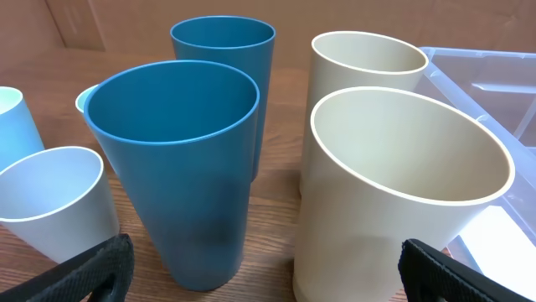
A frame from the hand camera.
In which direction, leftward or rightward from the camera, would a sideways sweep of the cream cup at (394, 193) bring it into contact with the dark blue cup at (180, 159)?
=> Leftward.
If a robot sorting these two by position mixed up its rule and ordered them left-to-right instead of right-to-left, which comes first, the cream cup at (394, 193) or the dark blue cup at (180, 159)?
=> The dark blue cup.
